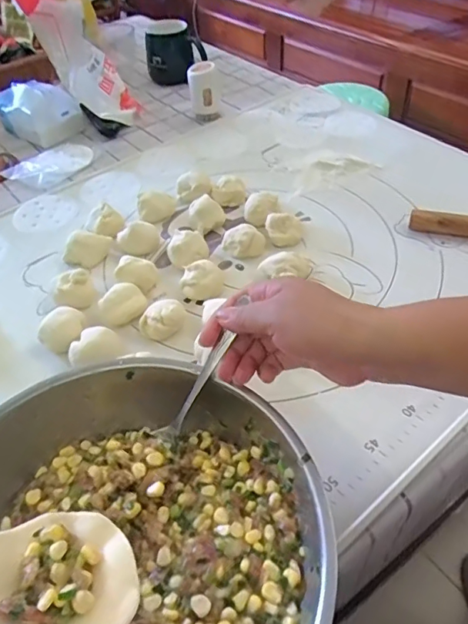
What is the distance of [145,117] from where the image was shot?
0.857 m

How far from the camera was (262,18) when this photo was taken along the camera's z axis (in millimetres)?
1751

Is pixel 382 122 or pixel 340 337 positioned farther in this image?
pixel 382 122

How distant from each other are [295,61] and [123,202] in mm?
1341

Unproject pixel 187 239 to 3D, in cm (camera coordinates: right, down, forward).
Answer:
(-5.3, -8.2, 55.8)

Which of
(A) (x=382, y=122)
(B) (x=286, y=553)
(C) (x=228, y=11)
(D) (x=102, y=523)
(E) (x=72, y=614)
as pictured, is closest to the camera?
(E) (x=72, y=614)

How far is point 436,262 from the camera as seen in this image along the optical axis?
57.4 centimetres

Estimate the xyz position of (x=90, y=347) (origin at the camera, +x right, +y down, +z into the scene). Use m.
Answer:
(-0.135, 0.033, 0.463)

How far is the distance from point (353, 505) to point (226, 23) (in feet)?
6.519

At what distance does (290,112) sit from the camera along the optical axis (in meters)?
0.856

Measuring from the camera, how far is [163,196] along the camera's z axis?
0.637 m

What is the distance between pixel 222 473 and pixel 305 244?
32.7cm

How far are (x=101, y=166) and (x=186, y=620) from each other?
0.638 metres

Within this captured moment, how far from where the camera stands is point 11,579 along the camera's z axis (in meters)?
0.250

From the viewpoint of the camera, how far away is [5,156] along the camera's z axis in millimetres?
775

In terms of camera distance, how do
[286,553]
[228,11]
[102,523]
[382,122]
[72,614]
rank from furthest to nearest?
1. [228,11]
2. [382,122]
3. [286,553]
4. [102,523]
5. [72,614]

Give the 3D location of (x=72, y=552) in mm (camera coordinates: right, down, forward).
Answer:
(-86, 129, 263)

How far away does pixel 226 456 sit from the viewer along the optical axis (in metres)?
0.364

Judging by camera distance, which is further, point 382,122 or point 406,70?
point 406,70

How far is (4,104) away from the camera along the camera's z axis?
0.804 metres

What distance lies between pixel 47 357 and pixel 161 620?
0.279m

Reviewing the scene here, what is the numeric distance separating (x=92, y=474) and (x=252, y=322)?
6.57 inches

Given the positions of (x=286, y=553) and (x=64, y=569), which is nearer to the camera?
(x=64, y=569)
